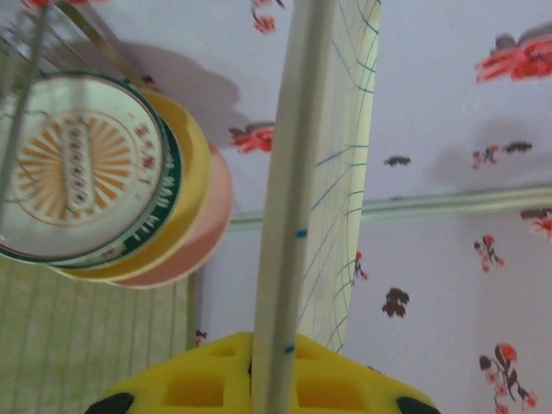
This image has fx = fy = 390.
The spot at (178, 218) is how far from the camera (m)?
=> Roughly 0.357 m.
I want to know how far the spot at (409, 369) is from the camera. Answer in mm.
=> Roughly 706 mm.
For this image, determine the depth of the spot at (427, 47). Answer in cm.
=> 42.8 cm from the camera.
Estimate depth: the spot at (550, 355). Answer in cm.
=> The camera is 66.6 cm from the spot at (550, 355).
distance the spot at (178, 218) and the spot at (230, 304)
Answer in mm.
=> Somewhere around 506 mm.
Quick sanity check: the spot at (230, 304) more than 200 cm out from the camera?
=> No
